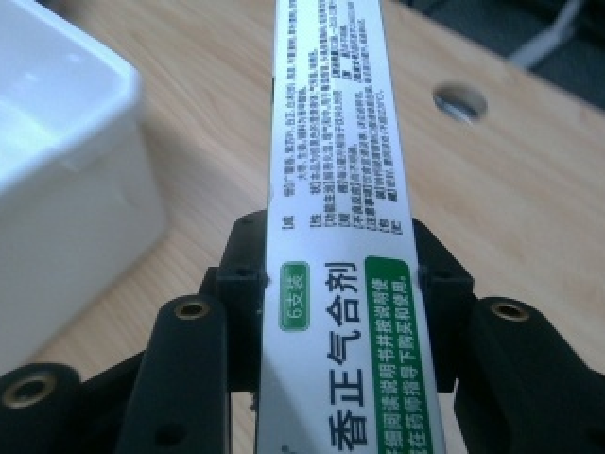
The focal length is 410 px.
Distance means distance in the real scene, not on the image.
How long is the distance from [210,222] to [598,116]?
0.36 meters

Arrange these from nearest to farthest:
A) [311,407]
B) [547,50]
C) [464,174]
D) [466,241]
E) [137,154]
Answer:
[311,407] → [137,154] → [466,241] → [464,174] → [547,50]

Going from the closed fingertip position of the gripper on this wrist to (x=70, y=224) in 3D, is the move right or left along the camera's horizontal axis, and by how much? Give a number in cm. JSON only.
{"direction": "left", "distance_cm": 11.6}

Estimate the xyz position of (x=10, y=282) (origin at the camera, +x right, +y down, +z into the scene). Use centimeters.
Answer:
(-13.7, 2.6, 18.5)

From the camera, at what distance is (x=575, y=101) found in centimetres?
39.5

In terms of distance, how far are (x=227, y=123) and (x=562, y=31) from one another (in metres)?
1.63

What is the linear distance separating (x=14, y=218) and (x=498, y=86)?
1.334 feet

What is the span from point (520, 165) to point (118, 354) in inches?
13.13

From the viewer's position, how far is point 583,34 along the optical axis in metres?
1.55

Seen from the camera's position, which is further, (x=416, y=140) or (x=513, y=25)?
(x=513, y=25)

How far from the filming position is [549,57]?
1477 mm

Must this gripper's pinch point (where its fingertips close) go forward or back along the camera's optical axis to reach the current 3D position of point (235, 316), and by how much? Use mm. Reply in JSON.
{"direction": "back", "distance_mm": 35}

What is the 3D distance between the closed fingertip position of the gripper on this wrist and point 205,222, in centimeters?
19.5

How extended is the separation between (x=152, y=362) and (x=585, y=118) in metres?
0.44

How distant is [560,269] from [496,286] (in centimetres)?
5.2

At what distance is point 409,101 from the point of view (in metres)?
0.38

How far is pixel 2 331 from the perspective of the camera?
20.1 cm

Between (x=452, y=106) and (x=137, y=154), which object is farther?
(x=452, y=106)

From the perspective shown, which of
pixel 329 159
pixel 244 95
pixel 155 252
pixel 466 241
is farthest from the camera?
pixel 244 95

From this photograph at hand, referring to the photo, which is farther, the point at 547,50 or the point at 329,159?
the point at 547,50

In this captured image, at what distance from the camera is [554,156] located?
0.35 meters

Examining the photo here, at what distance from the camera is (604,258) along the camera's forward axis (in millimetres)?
303

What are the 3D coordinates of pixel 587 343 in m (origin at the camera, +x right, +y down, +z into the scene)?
(0.182, 0.074, 0.269)

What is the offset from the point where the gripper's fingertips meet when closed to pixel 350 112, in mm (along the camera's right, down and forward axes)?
(7, -32, -22)

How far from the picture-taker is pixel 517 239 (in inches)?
12.08

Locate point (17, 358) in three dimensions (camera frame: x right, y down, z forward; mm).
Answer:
(-161, 74, 224)

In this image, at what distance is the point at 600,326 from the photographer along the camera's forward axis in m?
0.28
